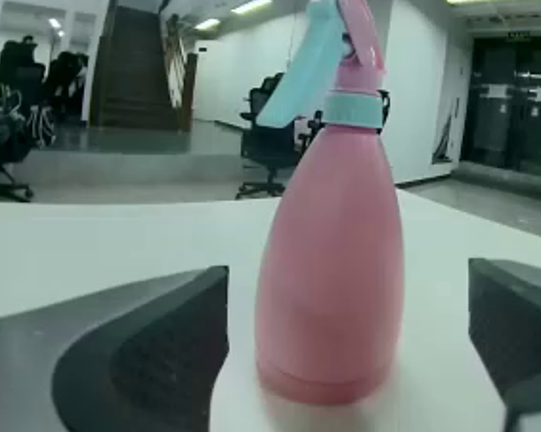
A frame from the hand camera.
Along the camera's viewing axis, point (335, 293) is 5.2 in out.
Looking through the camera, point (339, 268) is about 5.1 in away.
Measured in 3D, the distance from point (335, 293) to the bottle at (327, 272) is 0.4 in.
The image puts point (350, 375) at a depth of 5.7 in.
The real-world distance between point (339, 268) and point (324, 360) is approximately 2.0 in.
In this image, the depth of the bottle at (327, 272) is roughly 5.1 in.
